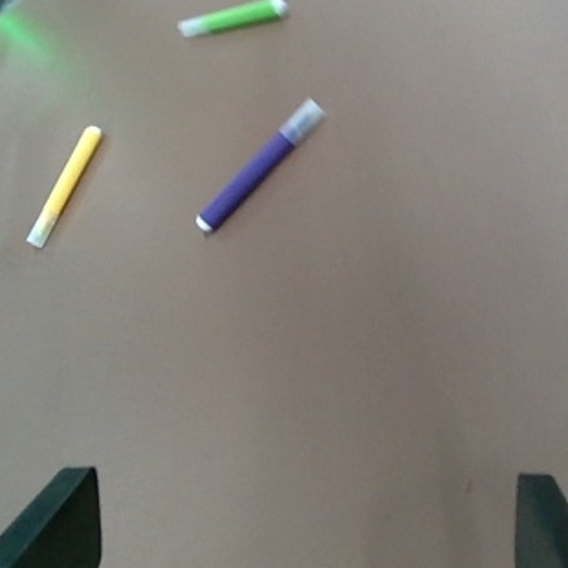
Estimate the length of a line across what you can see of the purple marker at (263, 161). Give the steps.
Physical size ~ 13.1 cm
Edges: (200, 227), (318, 106)
Apparent size = sqrt((318 - 200)**2 + (227 - 106)**2) = 169 px
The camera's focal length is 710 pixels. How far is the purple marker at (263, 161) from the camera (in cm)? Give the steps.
Distance = focal length * physical size / apparent size = 710 * 13.1 / 169 = 55.0 cm
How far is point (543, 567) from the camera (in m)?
0.125
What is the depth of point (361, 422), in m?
0.407
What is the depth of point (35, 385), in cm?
58.4
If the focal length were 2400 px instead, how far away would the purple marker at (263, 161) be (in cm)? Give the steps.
Distance = focal length * physical size / apparent size = 2400 * 13.1 / 169 = 186.0 cm
